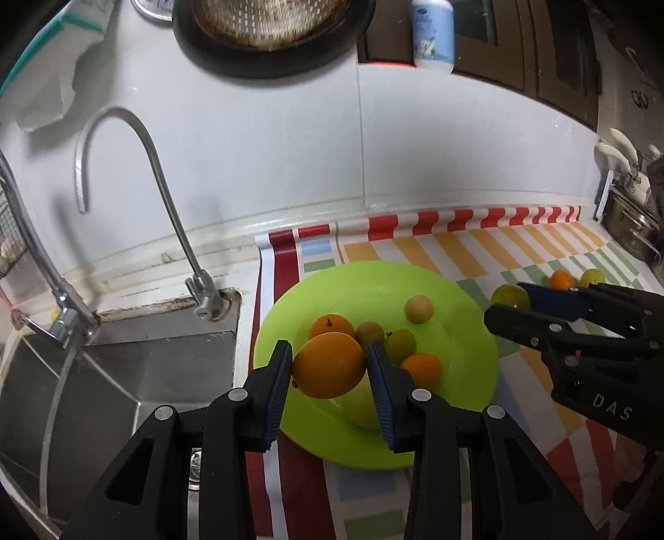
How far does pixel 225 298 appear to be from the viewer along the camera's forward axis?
1.035 feet

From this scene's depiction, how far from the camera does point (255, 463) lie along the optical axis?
6.09 inches

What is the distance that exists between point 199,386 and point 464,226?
1.437ft

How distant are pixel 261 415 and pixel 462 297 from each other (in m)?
0.24

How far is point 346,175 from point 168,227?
26.7 cm

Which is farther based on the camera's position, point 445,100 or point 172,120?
point 445,100

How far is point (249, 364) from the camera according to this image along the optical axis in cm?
23.0

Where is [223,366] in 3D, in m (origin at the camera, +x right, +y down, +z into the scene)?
(-0.114, 0.092, 0.250)

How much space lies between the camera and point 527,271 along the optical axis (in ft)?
0.94

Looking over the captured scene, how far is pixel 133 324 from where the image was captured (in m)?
0.30

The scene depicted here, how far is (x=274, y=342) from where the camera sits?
225 mm

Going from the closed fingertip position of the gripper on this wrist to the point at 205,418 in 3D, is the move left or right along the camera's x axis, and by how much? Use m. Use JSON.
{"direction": "left", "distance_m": 0.038}

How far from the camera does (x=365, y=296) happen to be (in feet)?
0.90

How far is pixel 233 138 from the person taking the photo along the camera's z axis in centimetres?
26.1

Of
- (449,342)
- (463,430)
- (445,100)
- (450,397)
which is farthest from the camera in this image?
(445,100)

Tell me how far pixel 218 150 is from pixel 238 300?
7.64 inches

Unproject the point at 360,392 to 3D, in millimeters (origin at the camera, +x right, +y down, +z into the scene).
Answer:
(21, 73, 157)

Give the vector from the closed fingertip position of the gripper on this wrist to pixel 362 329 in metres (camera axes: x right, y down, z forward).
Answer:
(0.030, 0.006, 0.087)

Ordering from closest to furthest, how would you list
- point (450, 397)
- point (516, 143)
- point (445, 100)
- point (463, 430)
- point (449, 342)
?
point (463, 430)
point (450, 397)
point (449, 342)
point (445, 100)
point (516, 143)

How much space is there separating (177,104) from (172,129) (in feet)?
0.11

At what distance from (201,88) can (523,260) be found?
0.50m

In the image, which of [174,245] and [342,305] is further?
[174,245]

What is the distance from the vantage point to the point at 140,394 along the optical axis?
0.725ft

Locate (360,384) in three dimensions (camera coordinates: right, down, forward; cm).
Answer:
(2.1, 6.8, 16.0)

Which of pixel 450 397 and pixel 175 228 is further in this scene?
pixel 175 228

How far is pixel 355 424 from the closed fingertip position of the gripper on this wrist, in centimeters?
7.7

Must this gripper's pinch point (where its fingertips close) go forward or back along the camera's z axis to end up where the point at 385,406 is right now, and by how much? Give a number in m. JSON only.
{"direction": "back", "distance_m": 0.050}
